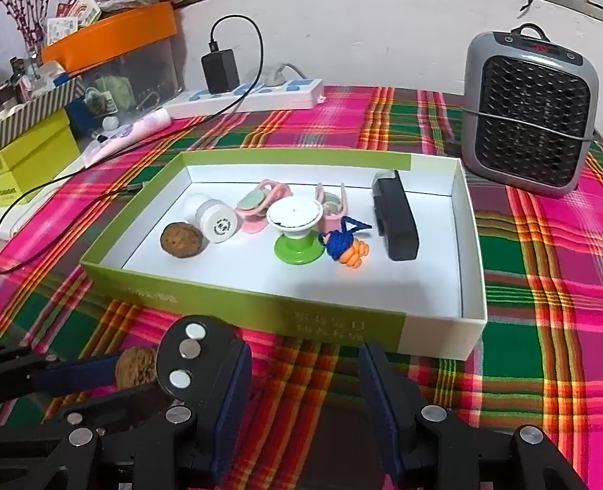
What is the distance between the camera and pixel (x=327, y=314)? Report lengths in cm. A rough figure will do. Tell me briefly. Pixel (x=327, y=314) lies at roughly 15 cm from the camera.
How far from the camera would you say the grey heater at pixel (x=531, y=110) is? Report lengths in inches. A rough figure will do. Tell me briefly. The distance between the lens and the grey heater at pixel (x=531, y=110) is 8 in.
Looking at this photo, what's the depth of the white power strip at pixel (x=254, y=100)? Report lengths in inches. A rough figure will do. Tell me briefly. Looking through the camera, the white power strip at pixel (x=254, y=100) is about 17 in away.
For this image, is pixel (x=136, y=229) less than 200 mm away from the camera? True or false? false
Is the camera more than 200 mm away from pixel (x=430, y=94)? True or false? true
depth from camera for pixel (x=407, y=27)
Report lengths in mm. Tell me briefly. Pixel (x=407, y=27) sits 463 mm from the camera.
